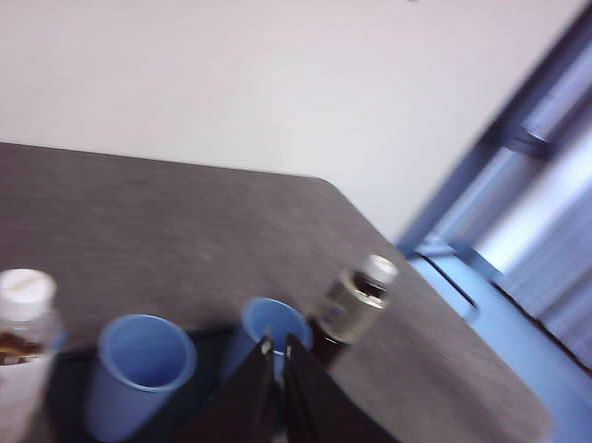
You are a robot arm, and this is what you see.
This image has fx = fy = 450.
How far should the hand move laterally to line up with the bottle @ (357, 297)? -> 3.6 inches to the right
Depth to the bottle @ (357, 297), please. -> 21.4 inches
